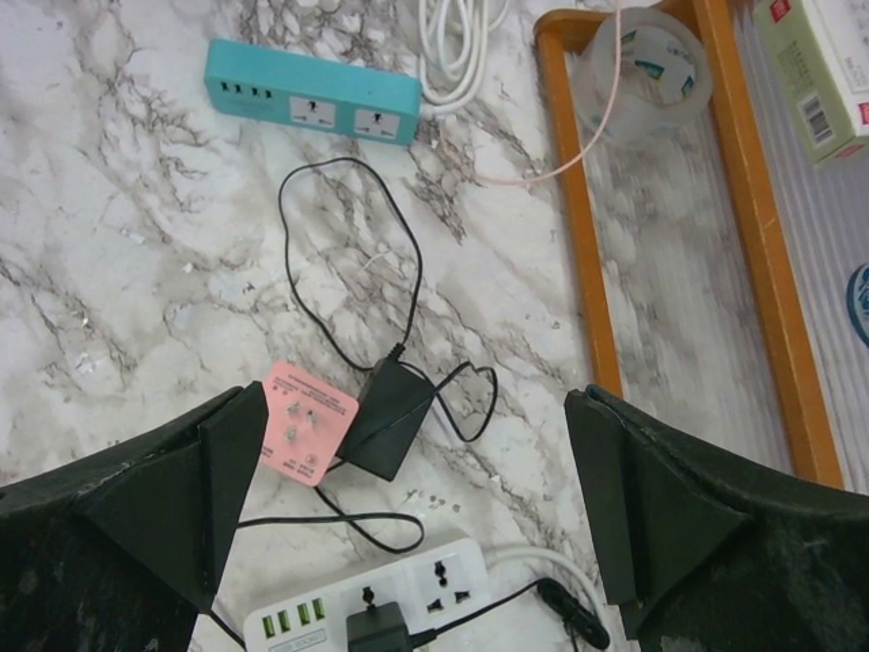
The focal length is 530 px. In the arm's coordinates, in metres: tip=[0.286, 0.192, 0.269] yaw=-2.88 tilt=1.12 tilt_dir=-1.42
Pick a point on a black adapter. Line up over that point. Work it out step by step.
Black adapter: pixel (397, 397)
Going straight down, the gripper lands at: (362, 436)
Gap right in the image ≈ 0.023 m
Gap up in the image ≈ 0.026 m
Image right, in the arm's axes = (cos(yaw), sin(yaw)) = (cos(-2.88), sin(-2.88)) = (-0.966, -0.259)
Image up, in the arm's axes = (-sin(yaw), cos(yaw)) = (0.259, -0.966)
Move = gap right * image right + gap up * image up = 0.023 * (-0.966, -0.259) + 0.026 * (0.259, -0.966) = (-0.015, -0.031) m
Target = tip + move = (0.286, 0.192) + (-0.015, -0.031) = (0.271, 0.161) m
Length of the move = sqrt((-0.015)^2 + (-0.031)^2) = 0.034 m
Already lined up (within 0.02 m)? 0.034 >= 0.02, so no
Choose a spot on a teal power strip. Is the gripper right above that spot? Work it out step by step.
Teal power strip: pixel (254, 82)
Going straight down, the gripper lands at: (362, 436)
Gap right in the image ≈ -0.082 m
Gap up in the image ≈ 0.250 m
Image right, in the arm's axes = (cos(yaw), sin(yaw)) = (cos(-2.88), sin(-2.88)) = (-0.966, -0.259)
Image up, in the arm's axes = (-sin(yaw), cos(yaw)) = (0.259, -0.966)
Move = gap right * image right + gap up * image up = -0.082 * (-0.966, -0.259) + 0.250 * (0.259, -0.966) = (0.144, -0.220) m
Target = tip + move = (0.286, 0.192) + (0.144, -0.220) = (0.430, -0.028) m
Length of the move = sqrt(0.144^2 + (-0.220)^2) = 0.263 m
Lined up (within 0.02 m)? 0.263 >= 0.02, so no
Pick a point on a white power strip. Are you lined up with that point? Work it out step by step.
White power strip: pixel (439, 584)
Going straight down, the gripper lands at: (362, 436)
Gap right in the image ≈ 0.055 m
Gap up in the image ≈ -0.096 m
Image right, in the arm's axes = (cos(yaw), sin(yaw)) = (cos(-2.88), sin(-2.88)) = (-0.966, -0.259)
Image up, in the arm's axes = (-sin(yaw), cos(yaw)) = (0.259, -0.966)
Move = gap right * image right + gap up * image up = 0.055 * (-0.966, -0.259) + (-0.096) * (0.259, -0.966) = (-0.078, 0.078) m
Target = tip + move = (0.286, 0.192) + (-0.078, 0.078) = (0.208, 0.270) m
Length of the move = sqrt((-0.078)^2 + 0.078^2) = 0.110 m
Lined up (within 0.02 m)? 0.110 >= 0.02, so no
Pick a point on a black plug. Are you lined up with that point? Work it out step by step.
Black plug: pixel (580, 621)
Going straight down, the gripper lands at: (362, 436)
Gap right in the image ≈ 0.162 m
Gap up in the image ≈ -0.130 m
Image right, in the arm's axes = (cos(yaw), sin(yaw)) = (cos(-2.88), sin(-2.88)) = (-0.966, -0.259)
Image up, in the arm's axes = (-sin(yaw), cos(yaw)) = (0.259, -0.966)
Move = gap right * image right + gap up * image up = 0.162 * (-0.966, -0.259) + (-0.130) * (0.259, -0.966) = (-0.190, 0.084) m
Target = tip + move = (0.286, 0.192) + (-0.190, 0.084) = (0.096, 0.276) m
Length of the move = sqrt((-0.190)^2 + 0.084^2) = 0.208 m
Lined up (within 0.02 m)? 0.208 >= 0.02, so no
